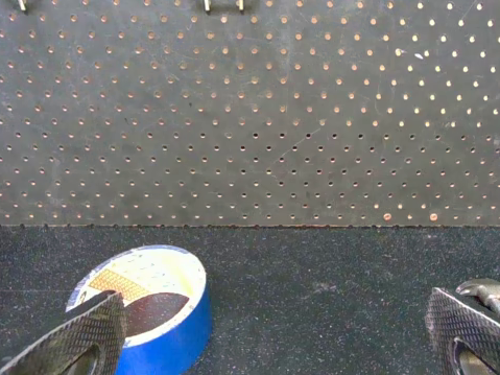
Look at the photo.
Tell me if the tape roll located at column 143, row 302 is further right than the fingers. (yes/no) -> No.
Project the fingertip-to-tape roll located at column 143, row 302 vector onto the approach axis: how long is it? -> About 13.2 centimeters.
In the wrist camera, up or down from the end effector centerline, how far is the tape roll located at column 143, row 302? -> Down by 14.4 centimeters.
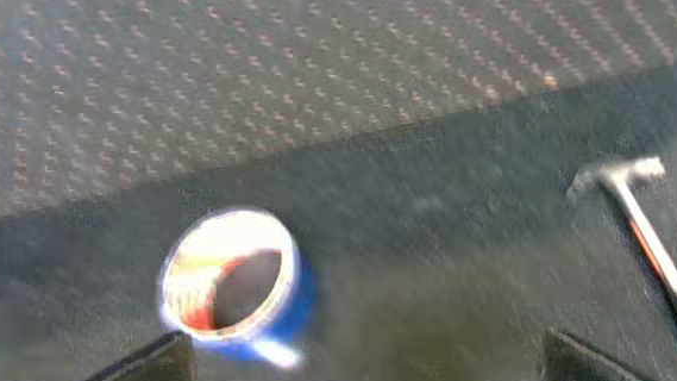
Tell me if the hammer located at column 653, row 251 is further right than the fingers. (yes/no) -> Yes.
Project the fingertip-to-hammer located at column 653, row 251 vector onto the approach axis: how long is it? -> About 14.0 centimeters.
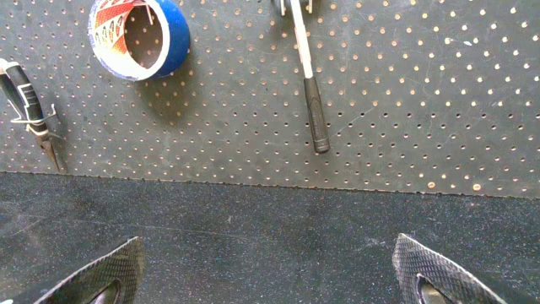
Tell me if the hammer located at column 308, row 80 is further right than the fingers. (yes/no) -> Yes.
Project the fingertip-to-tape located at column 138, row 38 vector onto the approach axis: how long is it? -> About 28.5 centimeters.
